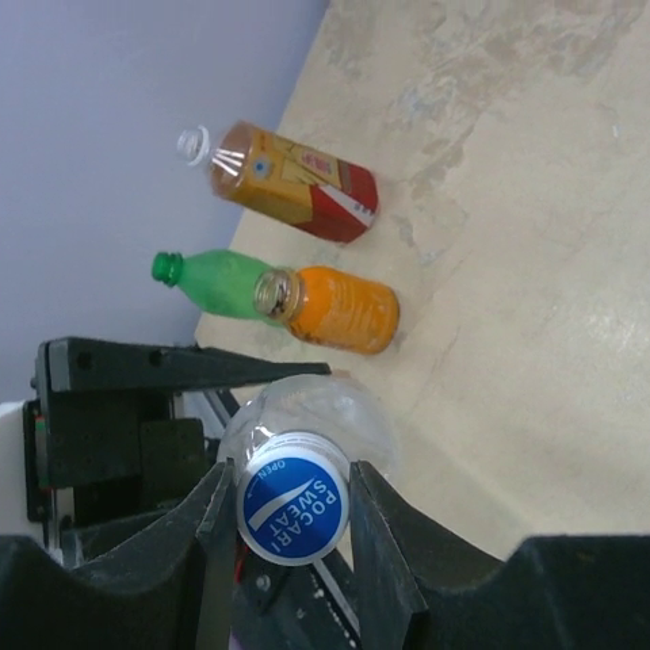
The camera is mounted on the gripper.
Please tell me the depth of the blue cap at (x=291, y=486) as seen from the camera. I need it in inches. Looks like 5.0 inches.
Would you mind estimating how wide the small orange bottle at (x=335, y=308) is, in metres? 0.058 metres or so.
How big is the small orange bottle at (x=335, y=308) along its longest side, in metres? Estimated 0.121 metres.
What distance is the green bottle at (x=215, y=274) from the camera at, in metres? Depth: 0.525 metres.
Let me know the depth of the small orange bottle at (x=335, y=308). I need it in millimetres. Maybe 449 millimetres.
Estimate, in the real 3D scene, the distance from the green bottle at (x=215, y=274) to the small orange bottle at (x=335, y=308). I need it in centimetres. Around 13.2 centimetres.
